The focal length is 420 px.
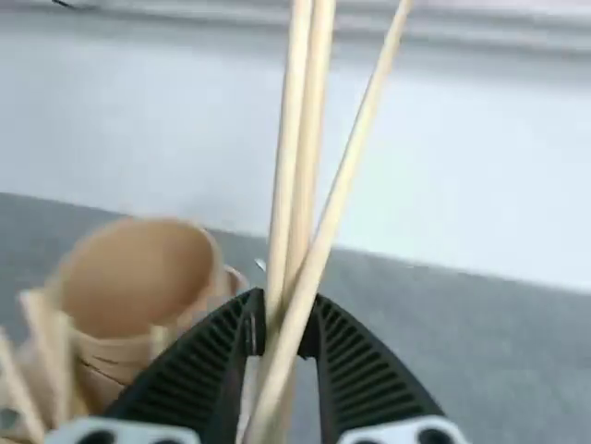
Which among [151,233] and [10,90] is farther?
[10,90]

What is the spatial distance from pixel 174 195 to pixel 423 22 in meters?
0.31

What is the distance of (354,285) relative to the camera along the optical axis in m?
0.43

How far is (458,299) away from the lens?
1.376 feet

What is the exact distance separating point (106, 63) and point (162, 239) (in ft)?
0.87

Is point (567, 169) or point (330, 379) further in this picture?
point (567, 169)

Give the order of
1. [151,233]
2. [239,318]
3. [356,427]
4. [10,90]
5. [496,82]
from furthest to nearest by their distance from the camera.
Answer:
[10,90], [496,82], [151,233], [239,318], [356,427]

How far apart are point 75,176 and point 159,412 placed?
0.49 metres

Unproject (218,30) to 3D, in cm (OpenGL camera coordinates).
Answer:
(-7.4, 16.1, -35.2)

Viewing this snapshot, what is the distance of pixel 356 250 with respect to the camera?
0.47 meters

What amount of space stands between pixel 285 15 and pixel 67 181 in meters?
0.34

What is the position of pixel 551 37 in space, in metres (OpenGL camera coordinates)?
(0.171, 0.129, -0.291)

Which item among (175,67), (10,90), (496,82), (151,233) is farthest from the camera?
(10,90)

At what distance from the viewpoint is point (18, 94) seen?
0.43 metres

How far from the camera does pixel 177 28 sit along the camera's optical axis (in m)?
0.36

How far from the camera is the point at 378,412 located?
8.1cm

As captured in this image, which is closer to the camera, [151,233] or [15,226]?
[151,233]

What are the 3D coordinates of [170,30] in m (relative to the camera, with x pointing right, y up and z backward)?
(-0.117, 0.165, -0.360)

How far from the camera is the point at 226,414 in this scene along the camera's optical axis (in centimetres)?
8.7

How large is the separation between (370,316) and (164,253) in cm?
24.0

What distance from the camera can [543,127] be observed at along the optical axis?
0.34m

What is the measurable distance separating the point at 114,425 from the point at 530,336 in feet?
1.33

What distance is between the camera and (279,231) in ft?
0.37
